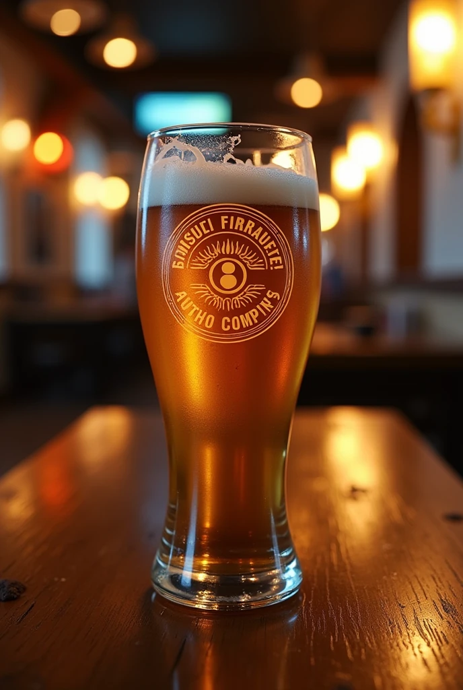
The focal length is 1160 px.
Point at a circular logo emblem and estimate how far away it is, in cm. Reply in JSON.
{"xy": [227, 272], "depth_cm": 47.9}
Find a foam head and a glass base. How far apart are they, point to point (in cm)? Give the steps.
Foam head: pixel (223, 182), depth ≈ 48.7 cm
Glass base: pixel (226, 586), depth ≈ 48.4 cm
Difference across the image ≈ 16.9 cm
Depth difference = 48.7 − 48.4 = 0.3 cm
Total distance = √(difference across the image² + depth difference²) = √(16.9² + 0.3²) = 16.9 cm
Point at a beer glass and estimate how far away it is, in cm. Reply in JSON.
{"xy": [226, 347], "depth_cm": 48.8}
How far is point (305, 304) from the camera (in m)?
0.499
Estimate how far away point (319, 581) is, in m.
0.502
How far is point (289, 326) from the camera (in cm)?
49.5
